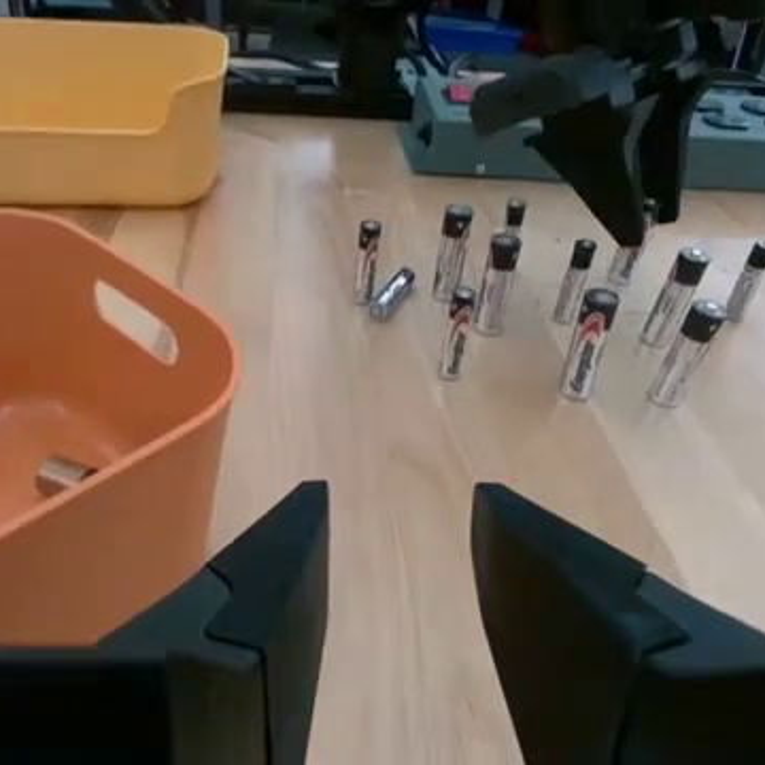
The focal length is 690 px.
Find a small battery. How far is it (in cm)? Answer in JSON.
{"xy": [602, 298], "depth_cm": 28.3}
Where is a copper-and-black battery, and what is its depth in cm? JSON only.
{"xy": [466, 298], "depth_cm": 29.0}
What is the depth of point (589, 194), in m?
0.339
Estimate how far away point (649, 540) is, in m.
0.246
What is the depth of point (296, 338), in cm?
33.0
